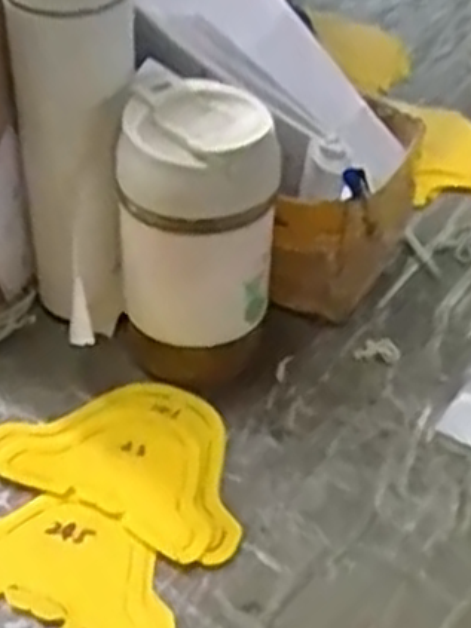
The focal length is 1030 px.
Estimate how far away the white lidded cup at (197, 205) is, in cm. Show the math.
Edges: (206, 79), (181, 347)
Real size ≈ 14.6 cm
Apparent size = sqrt((206 - 181)^2 + (347 - 79)^2) = 269 px
Depth = focal length * real size / apparent size = 1030 * 14.6 / 269 = 55.9 cm
